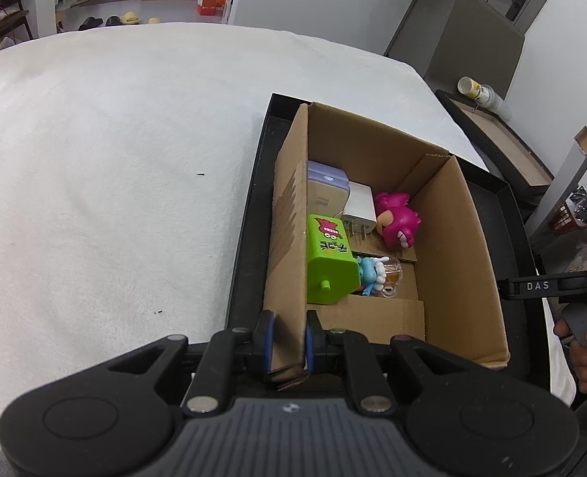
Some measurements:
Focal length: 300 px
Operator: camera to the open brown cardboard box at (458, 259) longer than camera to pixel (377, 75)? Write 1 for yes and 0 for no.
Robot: 0
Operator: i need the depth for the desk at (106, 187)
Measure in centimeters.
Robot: Approximately 24.2 centimeters.
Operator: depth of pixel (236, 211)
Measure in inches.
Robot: Approximately 10.6 inches.
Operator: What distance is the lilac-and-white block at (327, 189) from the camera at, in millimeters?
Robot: Approximately 239 millimeters.
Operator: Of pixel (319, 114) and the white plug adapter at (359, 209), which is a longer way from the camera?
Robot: The white plug adapter at (359, 209).
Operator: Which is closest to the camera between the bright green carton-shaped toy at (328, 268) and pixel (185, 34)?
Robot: The bright green carton-shaped toy at (328, 268).
